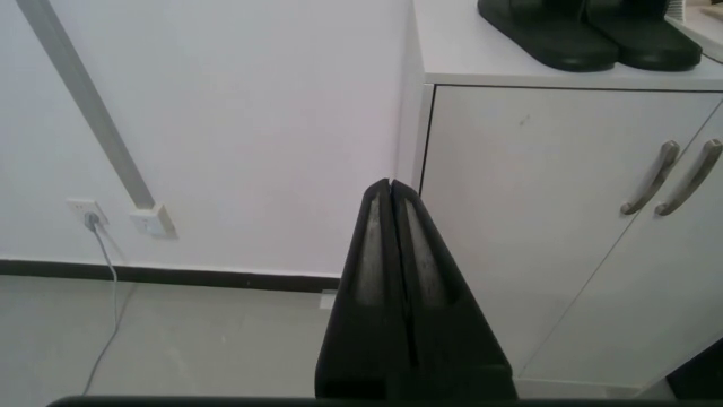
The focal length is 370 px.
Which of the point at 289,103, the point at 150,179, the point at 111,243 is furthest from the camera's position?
the point at 111,243

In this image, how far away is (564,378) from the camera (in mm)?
811

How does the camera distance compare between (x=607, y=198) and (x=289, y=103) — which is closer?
(x=607, y=198)

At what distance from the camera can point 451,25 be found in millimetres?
395

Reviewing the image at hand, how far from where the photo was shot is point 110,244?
3.317ft

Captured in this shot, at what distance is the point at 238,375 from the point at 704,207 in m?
0.974

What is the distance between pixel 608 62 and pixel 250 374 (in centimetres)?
96.2

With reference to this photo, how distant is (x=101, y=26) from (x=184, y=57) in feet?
0.457

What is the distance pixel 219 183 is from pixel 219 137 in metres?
0.125

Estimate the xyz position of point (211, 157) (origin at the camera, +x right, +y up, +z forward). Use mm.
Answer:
(-311, 112, 790)

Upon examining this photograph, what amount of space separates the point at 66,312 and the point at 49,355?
0.119 meters

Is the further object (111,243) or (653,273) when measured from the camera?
(111,243)

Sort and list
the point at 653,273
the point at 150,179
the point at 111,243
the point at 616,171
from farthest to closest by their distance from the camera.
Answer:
the point at 111,243, the point at 150,179, the point at 653,273, the point at 616,171

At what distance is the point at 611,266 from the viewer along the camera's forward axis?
0.516 meters

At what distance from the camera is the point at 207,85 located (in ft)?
2.238

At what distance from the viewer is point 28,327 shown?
3.367 feet

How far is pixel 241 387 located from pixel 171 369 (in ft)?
0.644

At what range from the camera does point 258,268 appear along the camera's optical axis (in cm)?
104.6

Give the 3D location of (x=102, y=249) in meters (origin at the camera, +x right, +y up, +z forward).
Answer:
(-0.708, -0.110, 1.023)

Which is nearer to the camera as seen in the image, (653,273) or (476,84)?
(476,84)

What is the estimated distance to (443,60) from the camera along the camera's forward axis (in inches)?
13.45

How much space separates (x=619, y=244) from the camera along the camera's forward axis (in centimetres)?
48.5

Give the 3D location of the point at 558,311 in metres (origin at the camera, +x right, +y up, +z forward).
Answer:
(0.335, -0.168, 0.600)
